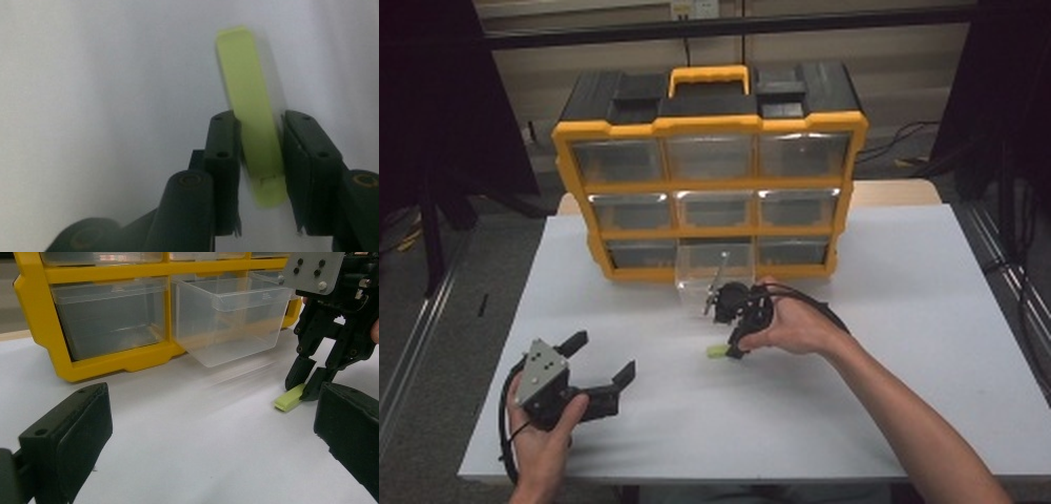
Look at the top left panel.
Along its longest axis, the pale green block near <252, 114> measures 0.065 m.
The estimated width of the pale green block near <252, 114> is 0.011 m.
